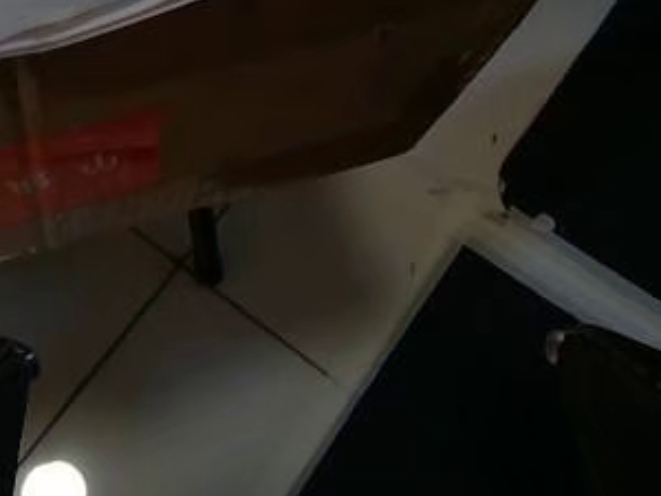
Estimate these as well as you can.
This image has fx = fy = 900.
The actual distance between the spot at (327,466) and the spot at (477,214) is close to 286 mm.
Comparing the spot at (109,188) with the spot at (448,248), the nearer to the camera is the spot at (109,188).
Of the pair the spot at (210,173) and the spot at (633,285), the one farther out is the spot at (633,285).
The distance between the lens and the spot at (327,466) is 780 mm.
